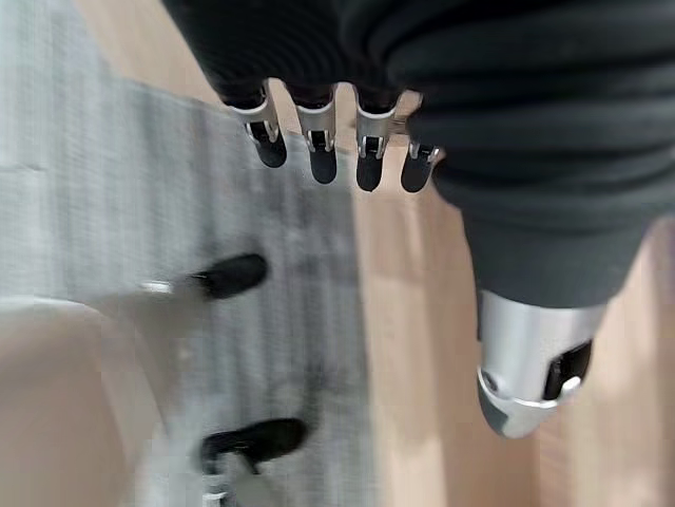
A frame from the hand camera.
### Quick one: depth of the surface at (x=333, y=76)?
79 mm.

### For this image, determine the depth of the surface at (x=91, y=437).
164 mm.

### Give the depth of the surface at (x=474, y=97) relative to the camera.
58 mm.

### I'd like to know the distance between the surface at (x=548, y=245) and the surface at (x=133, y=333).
250 mm.

